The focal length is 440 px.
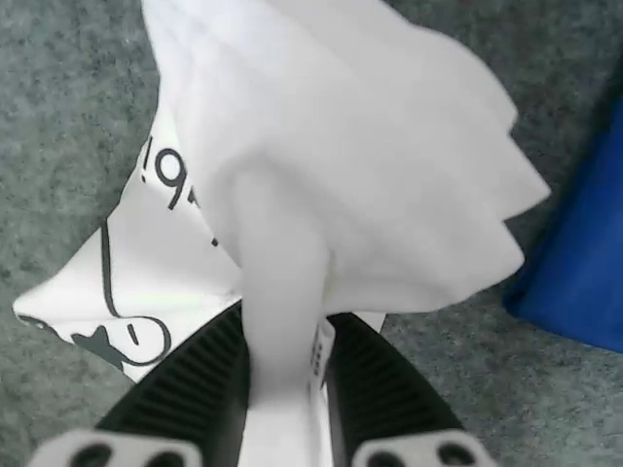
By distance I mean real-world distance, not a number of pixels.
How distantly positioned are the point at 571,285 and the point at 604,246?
0.062 ft

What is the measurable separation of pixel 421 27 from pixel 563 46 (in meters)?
0.052

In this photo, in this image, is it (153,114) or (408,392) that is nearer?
(408,392)

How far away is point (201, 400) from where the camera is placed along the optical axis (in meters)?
0.089

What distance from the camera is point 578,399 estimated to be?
8.54 inches

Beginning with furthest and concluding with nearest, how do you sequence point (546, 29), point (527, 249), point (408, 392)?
1. point (527, 249)
2. point (546, 29)
3. point (408, 392)

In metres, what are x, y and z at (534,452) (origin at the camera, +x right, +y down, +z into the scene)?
(0.113, 0.115, 0.231)

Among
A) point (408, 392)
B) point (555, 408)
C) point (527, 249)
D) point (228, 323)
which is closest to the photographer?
point (408, 392)

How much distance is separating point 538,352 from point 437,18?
0.154m

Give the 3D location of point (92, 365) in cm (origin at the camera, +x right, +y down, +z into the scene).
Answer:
(-11.3, 6.5, 21.9)

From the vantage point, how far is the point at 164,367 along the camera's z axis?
0.310 ft

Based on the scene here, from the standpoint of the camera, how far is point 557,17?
15.4 centimetres

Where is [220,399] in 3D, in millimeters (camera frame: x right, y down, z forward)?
(-21, 34, 91)

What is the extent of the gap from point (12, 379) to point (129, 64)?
0.174m

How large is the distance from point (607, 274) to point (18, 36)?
239 millimetres

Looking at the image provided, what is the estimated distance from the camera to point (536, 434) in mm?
226

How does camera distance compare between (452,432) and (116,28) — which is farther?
(116,28)

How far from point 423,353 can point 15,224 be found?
0.194 metres

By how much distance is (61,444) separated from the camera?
7.0 cm

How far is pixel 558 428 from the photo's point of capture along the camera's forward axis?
8.84 inches

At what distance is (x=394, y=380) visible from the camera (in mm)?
95

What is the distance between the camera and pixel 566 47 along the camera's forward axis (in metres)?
0.158
